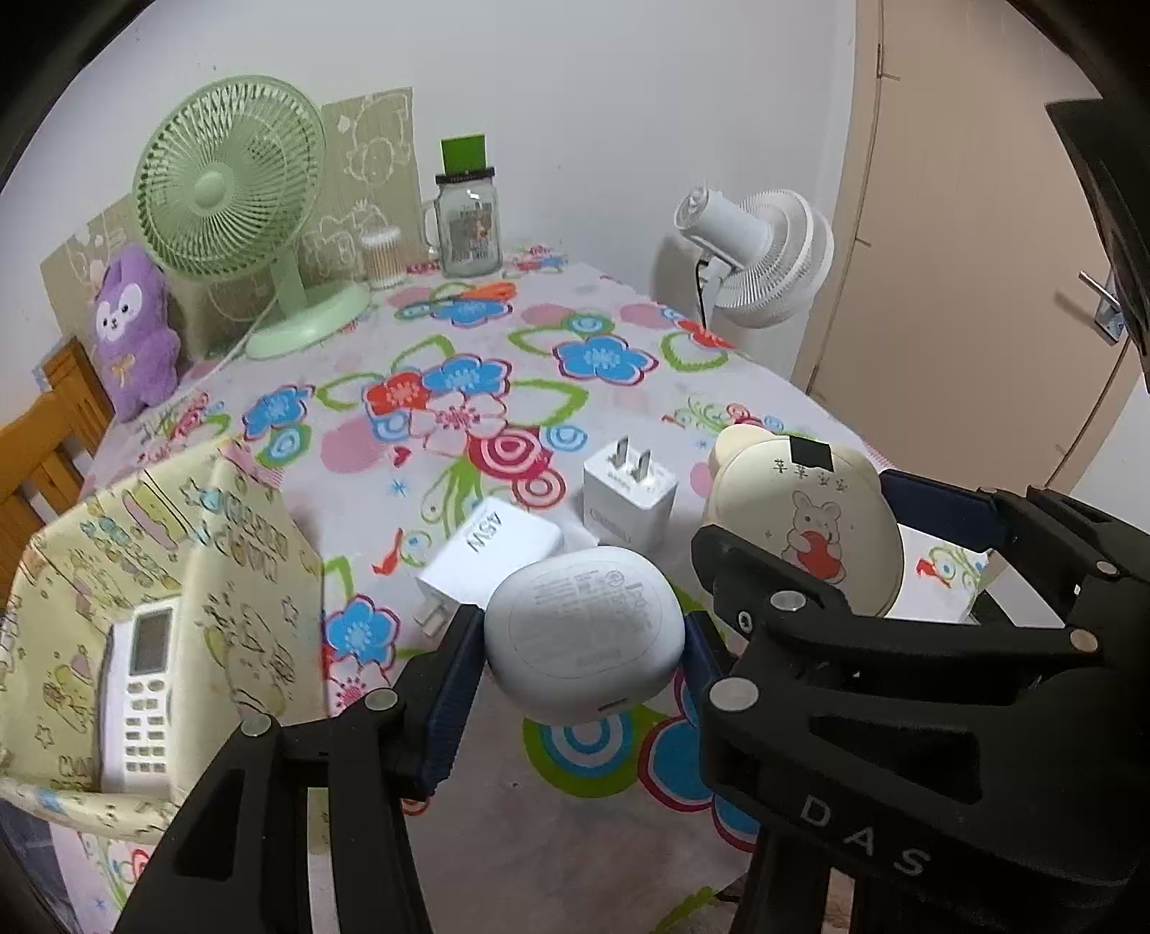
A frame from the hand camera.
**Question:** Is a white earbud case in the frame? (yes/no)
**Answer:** yes

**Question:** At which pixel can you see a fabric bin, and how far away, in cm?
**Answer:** (238, 545), 12cm

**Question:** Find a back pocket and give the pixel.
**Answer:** I can't find the back pocket in this picture.

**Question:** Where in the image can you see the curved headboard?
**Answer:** I can't spot any curved headboard.

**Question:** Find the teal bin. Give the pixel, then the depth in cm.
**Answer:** There isn't a teal bin in this view.

